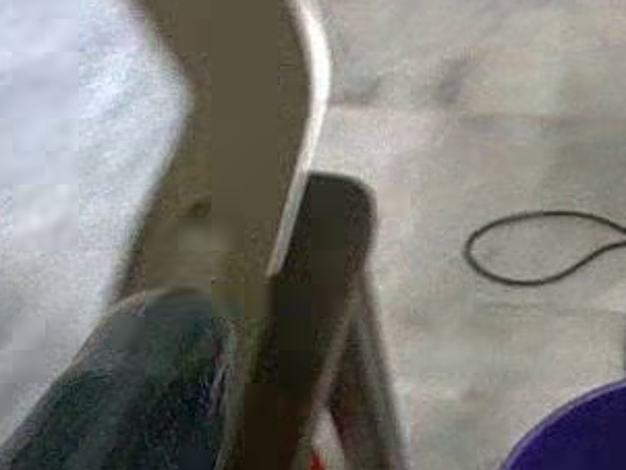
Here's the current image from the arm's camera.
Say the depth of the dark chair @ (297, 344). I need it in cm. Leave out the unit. 41.6
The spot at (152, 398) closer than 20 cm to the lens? yes
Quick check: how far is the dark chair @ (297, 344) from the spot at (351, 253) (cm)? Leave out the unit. 5.9
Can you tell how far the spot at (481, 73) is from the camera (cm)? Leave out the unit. 111.0
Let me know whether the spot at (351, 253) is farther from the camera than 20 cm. yes
